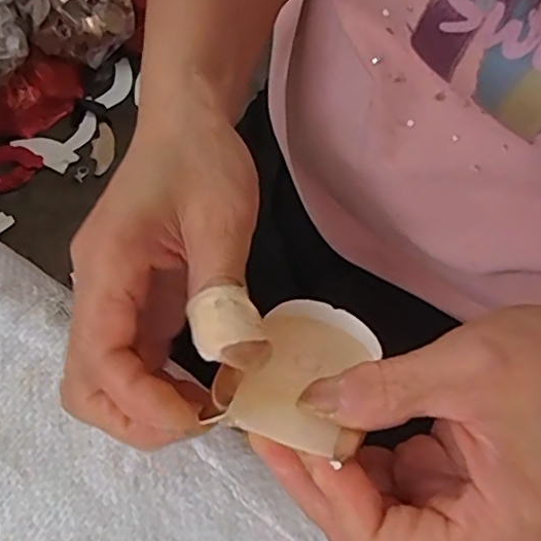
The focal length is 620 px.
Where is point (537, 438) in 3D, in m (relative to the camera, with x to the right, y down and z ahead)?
(0.069, 0.044, 0.172)

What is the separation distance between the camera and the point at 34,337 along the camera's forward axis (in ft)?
0.851

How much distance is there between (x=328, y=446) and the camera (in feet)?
0.601

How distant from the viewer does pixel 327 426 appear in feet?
0.623

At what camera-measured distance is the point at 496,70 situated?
21.7 cm

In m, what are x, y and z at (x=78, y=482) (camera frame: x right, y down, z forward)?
(-0.077, 0.084, 0.242)

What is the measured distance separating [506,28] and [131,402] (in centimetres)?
17.1

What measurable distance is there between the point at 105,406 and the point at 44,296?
101 mm

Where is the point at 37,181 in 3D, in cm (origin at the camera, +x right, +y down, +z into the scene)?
(-41.9, -15.9, 105.8)

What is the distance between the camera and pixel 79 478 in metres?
0.243

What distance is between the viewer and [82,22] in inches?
39.06

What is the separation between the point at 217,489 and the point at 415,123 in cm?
16.8

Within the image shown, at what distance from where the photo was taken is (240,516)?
243mm

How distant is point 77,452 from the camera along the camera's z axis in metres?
0.246

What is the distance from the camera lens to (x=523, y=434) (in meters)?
0.173

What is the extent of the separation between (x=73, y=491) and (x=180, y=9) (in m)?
0.200
